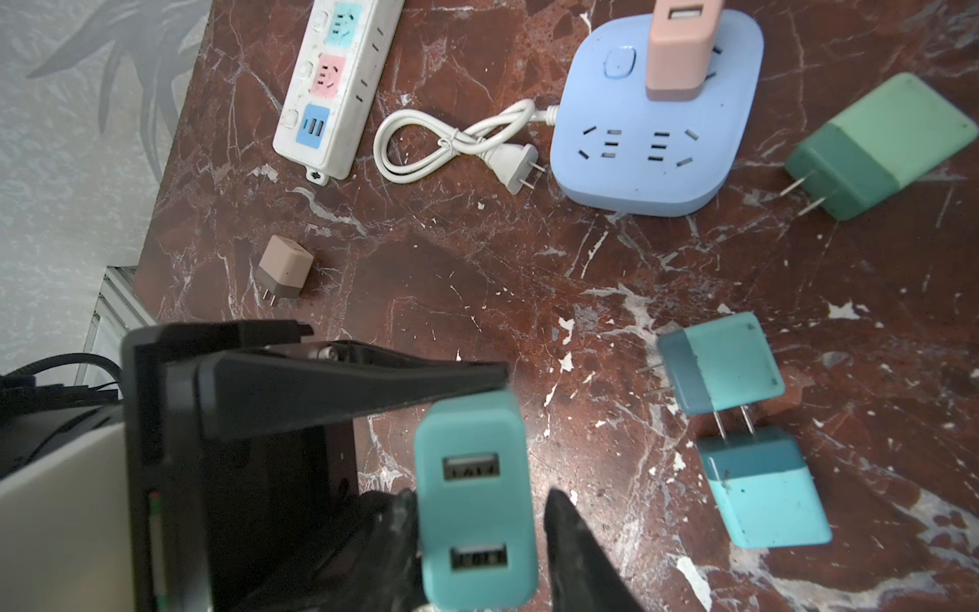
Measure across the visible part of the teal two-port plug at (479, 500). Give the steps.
Actual span: about 2.5 cm
Edges: (417, 505), (531, 496)
Apparent span = sqrt((531 - 417)^2 + (505 - 496)^2) = 114 px
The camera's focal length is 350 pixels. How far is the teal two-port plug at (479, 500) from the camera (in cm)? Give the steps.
Depth = focal length * actual span / apparent span = 350 * 2.5 / 114 = 7.7 cm
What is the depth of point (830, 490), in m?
0.175
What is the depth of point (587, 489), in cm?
22.4
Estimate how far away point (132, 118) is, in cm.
49.6
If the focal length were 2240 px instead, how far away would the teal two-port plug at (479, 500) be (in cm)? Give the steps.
Depth = focal length * actual span / apparent span = 2240 * 2.5 / 114 = 49.1 cm
